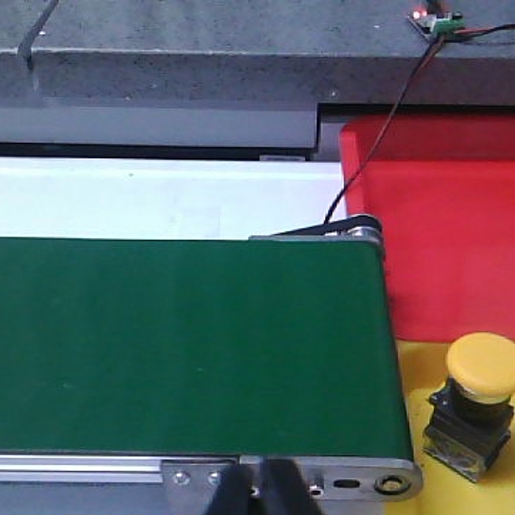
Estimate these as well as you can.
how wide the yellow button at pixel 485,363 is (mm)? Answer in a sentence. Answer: The yellow button at pixel 485,363 is roughly 36 mm across.
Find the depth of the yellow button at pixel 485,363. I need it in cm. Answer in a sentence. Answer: In this image, the depth of the yellow button at pixel 485,363 is roughly 33.3 cm.
